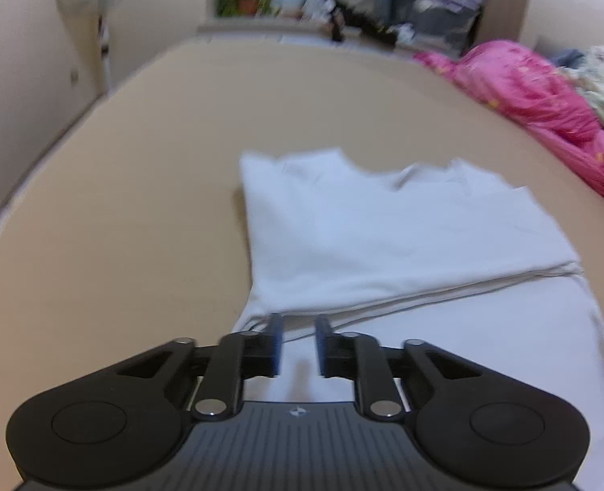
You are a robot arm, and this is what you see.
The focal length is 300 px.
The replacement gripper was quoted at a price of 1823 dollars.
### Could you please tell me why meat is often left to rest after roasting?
Resting helps the meat keep more of its juices when it is cut.

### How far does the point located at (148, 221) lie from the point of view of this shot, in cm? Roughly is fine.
Approx. 28 cm

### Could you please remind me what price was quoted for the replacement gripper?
The quoted price was 1823 dollars.

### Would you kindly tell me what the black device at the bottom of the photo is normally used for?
It is normally used for grasping and holding objects.

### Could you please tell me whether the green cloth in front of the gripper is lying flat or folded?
The cloth is white, not green, and it is partly folded.

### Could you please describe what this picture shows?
A black two-fingered gripper is held over a white cloth on a tan surface, with a bright pink patterned fabric to the right and assorted items in the background.

